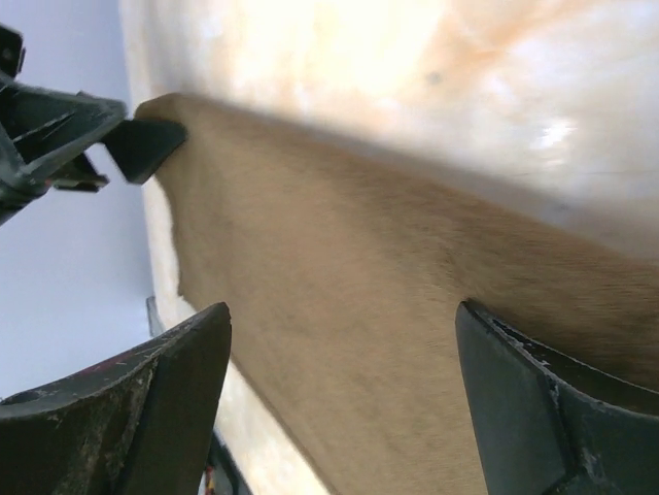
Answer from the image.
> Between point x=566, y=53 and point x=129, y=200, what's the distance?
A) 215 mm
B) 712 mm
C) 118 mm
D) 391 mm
B
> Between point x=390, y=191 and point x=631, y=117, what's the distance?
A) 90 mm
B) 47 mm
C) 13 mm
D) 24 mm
A
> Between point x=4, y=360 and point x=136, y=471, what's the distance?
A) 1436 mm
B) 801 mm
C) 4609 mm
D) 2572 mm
B
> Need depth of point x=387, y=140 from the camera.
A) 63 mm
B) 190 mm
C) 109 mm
B
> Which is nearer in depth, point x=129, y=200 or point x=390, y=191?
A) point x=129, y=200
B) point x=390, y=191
B
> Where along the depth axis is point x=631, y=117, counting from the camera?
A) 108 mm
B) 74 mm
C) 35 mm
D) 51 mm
A
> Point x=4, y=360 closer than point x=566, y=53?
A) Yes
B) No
B
